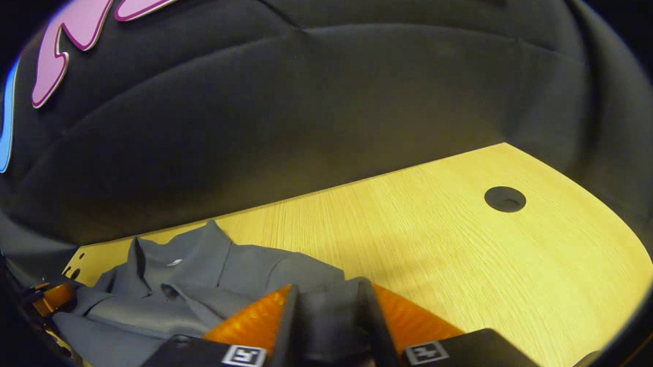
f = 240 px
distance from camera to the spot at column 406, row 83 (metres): 0.23
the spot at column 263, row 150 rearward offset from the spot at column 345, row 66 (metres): 0.05
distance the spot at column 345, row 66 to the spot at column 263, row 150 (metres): 0.14
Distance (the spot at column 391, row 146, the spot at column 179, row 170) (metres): 0.27
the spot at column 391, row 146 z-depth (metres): 0.29
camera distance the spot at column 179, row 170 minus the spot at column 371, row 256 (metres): 0.04
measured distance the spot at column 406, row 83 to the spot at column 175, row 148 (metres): 0.28
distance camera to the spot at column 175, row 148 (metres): 0.22
